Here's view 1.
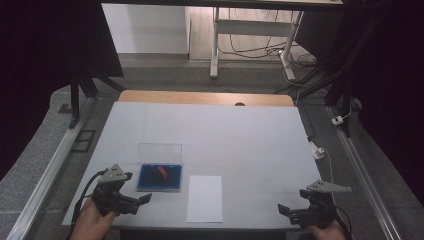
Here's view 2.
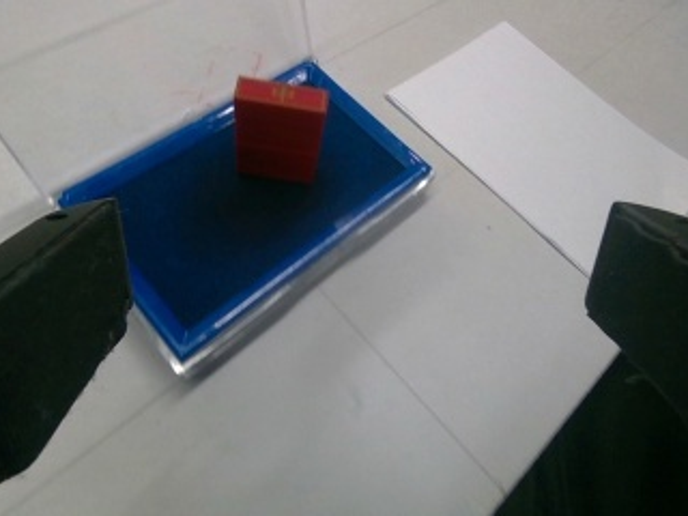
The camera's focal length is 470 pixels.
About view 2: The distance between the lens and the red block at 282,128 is 17 centimeters.
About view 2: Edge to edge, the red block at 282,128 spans 3 centimeters.
